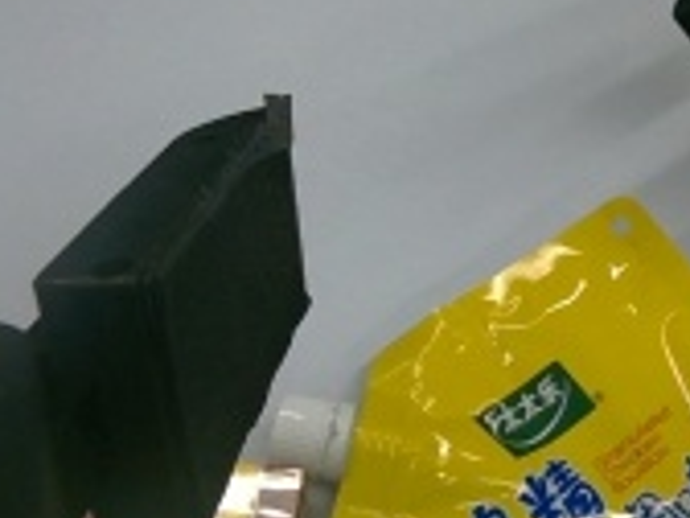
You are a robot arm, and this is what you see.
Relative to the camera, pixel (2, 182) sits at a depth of 0.33m.
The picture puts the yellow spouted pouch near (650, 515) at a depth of 0.23m.
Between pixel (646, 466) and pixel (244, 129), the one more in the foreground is pixel (244, 129).
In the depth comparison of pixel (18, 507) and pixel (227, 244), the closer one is pixel (18, 507).
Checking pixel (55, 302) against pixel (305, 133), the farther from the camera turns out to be pixel (305, 133).
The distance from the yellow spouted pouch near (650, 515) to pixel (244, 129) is 0.18m.
